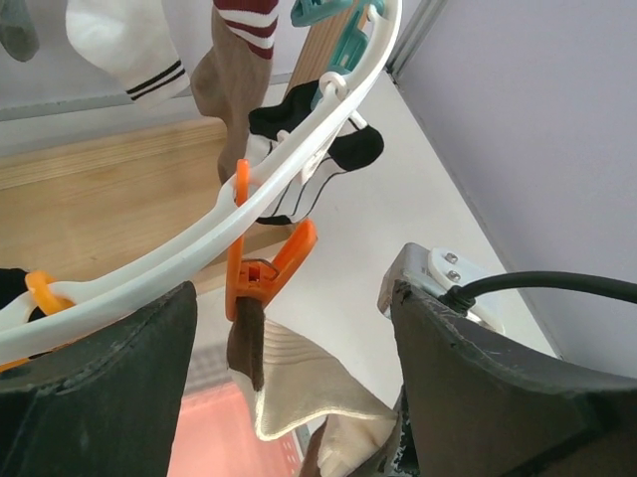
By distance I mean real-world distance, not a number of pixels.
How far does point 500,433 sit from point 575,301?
0.755 metres

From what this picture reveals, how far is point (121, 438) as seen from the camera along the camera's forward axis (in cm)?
8.3

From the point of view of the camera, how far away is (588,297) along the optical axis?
2.284 feet

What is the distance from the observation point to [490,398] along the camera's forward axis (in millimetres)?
74

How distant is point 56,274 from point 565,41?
2.490ft

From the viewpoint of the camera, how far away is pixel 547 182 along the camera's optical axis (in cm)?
70.1

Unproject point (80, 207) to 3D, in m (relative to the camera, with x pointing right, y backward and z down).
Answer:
(-0.319, -0.553, -0.042)

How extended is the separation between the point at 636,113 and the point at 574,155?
0.095m

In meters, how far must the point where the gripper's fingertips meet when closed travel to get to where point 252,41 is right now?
0.222

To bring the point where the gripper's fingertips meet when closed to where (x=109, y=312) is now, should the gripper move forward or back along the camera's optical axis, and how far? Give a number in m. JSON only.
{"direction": "back", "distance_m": 0.037}

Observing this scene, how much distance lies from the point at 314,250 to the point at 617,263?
0.447m

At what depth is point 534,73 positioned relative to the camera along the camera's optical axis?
67.1cm

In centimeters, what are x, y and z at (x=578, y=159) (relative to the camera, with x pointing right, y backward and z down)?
(38.5, -65.1, -11.8)

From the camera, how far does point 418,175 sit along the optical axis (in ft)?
2.539

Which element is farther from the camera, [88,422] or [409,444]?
[409,444]

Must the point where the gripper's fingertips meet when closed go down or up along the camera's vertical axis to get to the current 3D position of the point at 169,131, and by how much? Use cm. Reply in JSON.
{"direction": "up", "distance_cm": 17.7}

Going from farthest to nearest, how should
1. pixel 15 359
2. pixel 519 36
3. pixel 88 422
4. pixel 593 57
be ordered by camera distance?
1. pixel 519 36
2. pixel 593 57
3. pixel 15 359
4. pixel 88 422

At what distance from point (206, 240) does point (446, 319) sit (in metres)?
0.070

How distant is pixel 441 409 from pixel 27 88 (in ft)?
2.281

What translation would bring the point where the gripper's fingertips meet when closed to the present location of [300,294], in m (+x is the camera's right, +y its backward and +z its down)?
(-0.018, -0.455, 0.061)

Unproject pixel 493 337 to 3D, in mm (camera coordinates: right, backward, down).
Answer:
(38, -96, 22)

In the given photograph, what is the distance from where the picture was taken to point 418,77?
2.868 ft

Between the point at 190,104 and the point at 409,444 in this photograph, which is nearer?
the point at 409,444

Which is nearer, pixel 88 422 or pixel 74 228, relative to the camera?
pixel 88 422

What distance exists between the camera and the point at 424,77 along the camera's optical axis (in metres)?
0.861

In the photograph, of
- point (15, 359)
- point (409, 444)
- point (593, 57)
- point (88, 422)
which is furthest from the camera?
point (593, 57)

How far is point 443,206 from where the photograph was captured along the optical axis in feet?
2.495
